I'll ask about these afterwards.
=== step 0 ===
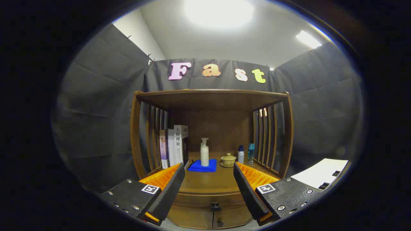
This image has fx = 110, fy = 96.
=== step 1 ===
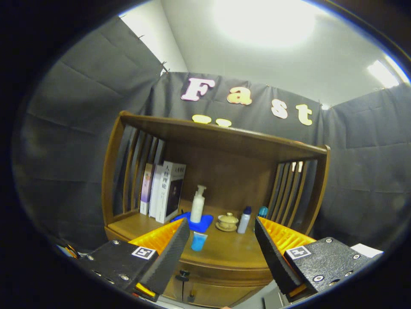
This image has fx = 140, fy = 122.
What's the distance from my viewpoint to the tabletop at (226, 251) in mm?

327

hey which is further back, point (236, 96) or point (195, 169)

point (236, 96)

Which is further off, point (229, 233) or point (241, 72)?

point (241, 72)

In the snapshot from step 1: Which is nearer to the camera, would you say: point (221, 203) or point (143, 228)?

point (143, 228)

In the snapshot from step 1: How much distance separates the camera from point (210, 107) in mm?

1060

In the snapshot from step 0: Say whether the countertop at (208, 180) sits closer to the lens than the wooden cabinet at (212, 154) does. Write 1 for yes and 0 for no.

1

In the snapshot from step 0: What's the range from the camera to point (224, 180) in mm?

365

